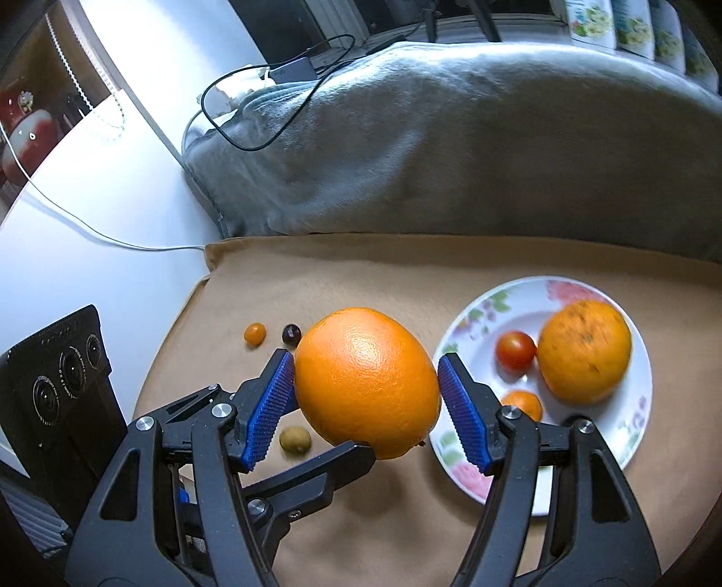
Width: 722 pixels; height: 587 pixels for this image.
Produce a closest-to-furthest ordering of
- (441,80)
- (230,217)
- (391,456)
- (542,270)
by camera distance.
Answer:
1. (391,456)
2. (441,80)
3. (542,270)
4. (230,217)

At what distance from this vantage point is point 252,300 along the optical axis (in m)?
0.371

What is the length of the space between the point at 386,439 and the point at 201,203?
496 millimetres

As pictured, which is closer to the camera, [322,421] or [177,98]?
[322,421]

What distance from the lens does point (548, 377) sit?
0.487ft

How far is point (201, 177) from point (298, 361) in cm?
40.7

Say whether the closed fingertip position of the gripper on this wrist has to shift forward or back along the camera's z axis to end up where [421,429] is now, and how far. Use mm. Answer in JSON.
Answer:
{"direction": "back", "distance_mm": 27}

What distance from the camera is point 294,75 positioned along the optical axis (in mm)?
278

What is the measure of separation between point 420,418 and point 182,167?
20.22 inches

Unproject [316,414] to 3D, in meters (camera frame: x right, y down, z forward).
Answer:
(-0.019, 0.054, 0.106)

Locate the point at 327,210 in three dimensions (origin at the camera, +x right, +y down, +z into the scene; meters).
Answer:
(-0.038, -0.081, 0.293)

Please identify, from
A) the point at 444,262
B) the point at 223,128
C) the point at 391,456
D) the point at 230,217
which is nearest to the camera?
the point at 391,456

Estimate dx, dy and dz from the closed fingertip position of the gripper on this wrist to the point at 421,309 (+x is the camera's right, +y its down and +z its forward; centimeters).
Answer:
(5.5, -1.3, 13.2)

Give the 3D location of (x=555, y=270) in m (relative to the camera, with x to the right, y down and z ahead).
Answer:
(0.179, -0.013, 0.213)

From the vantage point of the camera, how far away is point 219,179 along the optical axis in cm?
37.1

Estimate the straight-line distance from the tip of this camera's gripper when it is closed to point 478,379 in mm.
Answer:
115

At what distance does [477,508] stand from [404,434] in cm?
12.7

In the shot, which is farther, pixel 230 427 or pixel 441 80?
pixel 441 80

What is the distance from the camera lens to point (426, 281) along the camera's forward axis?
27.6cm

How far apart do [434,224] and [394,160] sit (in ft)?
0.253

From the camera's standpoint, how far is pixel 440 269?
27.5 cm

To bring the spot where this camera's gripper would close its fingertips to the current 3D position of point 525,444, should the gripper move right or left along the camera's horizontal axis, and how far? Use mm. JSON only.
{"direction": "right", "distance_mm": 44}

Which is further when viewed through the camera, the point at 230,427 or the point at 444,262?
the point at 444,262

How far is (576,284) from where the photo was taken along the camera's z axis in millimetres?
178

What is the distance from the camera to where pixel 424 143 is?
0.195 meters

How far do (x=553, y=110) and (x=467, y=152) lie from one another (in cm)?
7.9

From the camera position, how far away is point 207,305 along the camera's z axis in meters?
0.411
